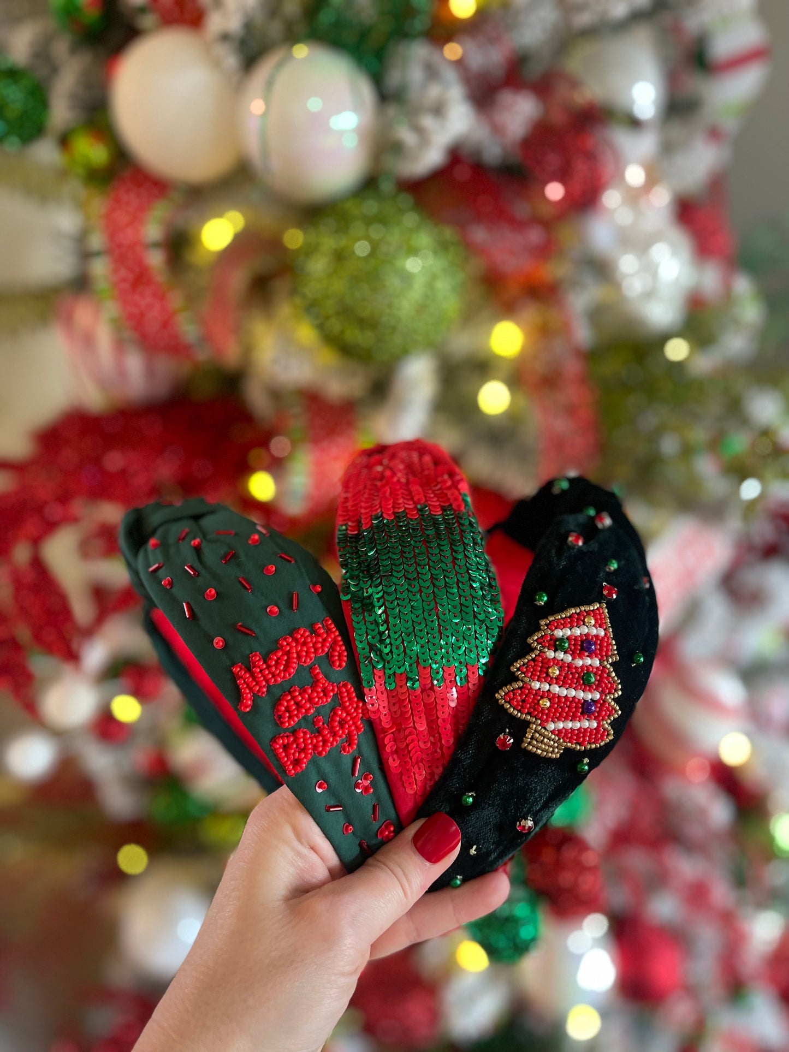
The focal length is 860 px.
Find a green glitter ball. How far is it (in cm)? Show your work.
Position in the image: (380, 275)
Edges: (306, 225), (451, 326)
Apparent span = √((451 - 306)² + (326 - 225)²) = 177 px
True span ≈ 11.7 cm
Distance = focal length · true span / apparent span = 860 · 11.7 / 177 = 56.8 cm
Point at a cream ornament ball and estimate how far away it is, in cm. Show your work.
Position in the image: (309, 123)
Edges: (292, 45), (324, 203)
Apparent span = √((324 - 292)² + (203 - 45)²) = 161 px
True span ≈ 10.1 cm
Distance = focal length · true span / apparent span = 860 · 10.1 / 161 = 54.0 cm
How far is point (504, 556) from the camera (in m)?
0.448
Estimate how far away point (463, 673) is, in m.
0.377
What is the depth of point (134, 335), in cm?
67.7
